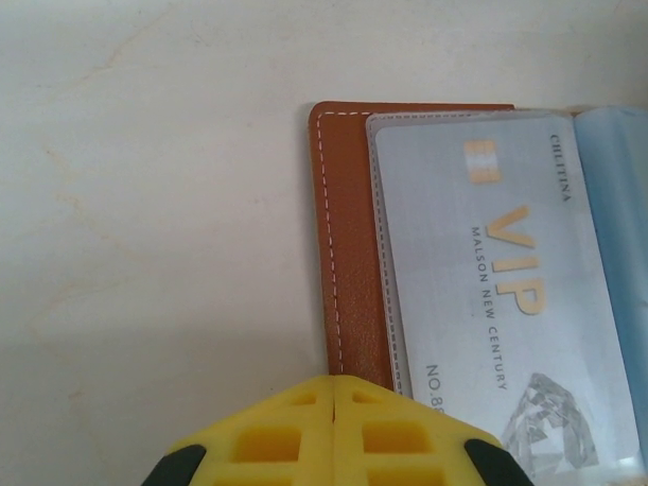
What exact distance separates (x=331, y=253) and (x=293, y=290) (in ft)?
0.042

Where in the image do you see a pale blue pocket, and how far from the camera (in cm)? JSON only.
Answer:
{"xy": [635, 255], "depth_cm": 10.1}

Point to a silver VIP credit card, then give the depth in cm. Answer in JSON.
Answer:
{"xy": [497, 296], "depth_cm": 9.7}

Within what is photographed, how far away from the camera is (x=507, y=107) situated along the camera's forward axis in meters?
0.120

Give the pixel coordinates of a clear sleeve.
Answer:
(375, 202)

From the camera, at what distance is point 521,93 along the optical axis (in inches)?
4.83

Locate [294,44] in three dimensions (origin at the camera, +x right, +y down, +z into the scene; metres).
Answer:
(-0.008, -0.054, 0.113)

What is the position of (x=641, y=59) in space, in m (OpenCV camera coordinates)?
(0.103, -0.060, 0.134)

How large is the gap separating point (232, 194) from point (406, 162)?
0.043m

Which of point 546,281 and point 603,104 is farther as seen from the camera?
point 603,104

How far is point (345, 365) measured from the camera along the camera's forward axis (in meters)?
0.093

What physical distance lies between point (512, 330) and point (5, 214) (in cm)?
11.7

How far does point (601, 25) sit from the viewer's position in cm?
13.4

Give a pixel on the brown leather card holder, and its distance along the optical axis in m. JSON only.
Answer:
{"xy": [350, 255], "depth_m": 0.097}

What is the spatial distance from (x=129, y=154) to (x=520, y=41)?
0.117m

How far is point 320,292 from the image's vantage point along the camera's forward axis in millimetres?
101

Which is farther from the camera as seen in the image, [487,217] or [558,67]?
[558,67]

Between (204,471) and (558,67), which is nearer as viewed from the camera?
(204,471)

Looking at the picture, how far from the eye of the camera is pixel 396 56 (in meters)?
0.118

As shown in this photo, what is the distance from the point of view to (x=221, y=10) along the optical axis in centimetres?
11.1

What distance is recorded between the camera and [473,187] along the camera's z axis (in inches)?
4.00
